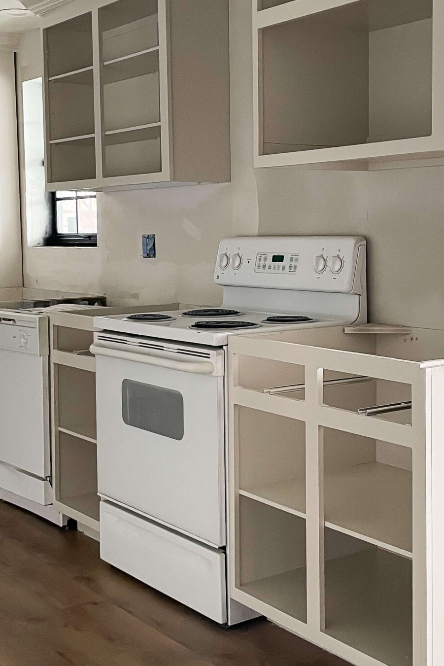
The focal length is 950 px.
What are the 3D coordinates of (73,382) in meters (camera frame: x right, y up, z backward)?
(-0.63, -0.21, -4.01)

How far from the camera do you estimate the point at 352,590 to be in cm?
289

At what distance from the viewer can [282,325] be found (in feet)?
10.1

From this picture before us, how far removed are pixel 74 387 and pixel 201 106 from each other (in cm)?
129

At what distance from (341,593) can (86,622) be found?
827 mm

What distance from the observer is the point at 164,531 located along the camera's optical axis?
3178 millimetres

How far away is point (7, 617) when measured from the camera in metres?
3.14

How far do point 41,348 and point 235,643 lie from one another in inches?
61.2

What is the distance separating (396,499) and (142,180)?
167cm

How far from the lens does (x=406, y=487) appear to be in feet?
9.38

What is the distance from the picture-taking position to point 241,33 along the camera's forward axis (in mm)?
3652

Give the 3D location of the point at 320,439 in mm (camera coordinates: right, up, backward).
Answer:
(263, -282, -2555)

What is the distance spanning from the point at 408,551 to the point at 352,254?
3.69ft

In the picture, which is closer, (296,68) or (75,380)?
(296,68)

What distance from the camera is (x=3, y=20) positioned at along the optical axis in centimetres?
484

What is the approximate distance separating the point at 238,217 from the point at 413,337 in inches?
41.2

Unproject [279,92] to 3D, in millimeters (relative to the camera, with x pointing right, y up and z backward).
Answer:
(180, 752, -2914)

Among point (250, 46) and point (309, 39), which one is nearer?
point (309, 39)

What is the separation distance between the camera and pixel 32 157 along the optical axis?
532cm

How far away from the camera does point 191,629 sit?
119 inches
